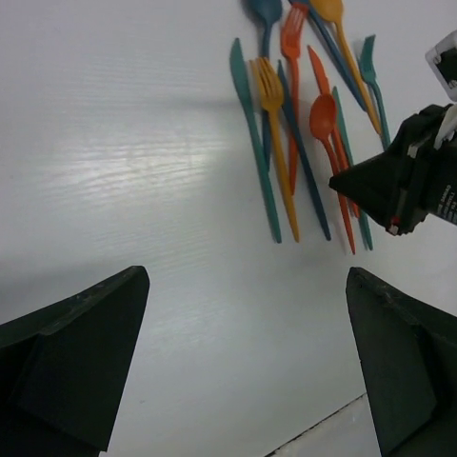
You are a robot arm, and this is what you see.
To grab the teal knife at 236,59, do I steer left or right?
left

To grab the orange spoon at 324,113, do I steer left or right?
right

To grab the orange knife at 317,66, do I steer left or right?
right

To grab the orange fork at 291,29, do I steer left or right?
right

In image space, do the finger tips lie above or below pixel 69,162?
below

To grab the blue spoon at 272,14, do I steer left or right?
right

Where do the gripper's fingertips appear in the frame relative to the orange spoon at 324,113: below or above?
below

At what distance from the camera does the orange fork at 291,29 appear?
approx. 35.2cm

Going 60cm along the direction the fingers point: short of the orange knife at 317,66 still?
no

